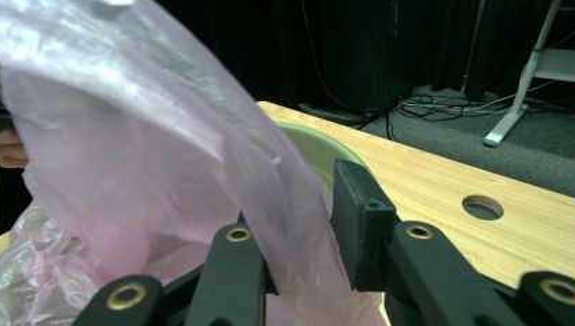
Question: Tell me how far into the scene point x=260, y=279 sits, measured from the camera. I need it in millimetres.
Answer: Maybe 61 millimetres.

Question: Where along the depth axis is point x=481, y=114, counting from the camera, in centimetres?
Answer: Looks like 181.0 centimetres.

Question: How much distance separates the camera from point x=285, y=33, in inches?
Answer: I'd say 61.2 inches.

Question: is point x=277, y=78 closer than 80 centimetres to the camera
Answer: No.

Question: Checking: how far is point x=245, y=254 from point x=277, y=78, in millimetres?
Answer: About 1736 millimetres.

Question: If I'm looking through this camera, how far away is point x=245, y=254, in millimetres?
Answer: Point x=245, y=254 sits about 67 millimetres away.

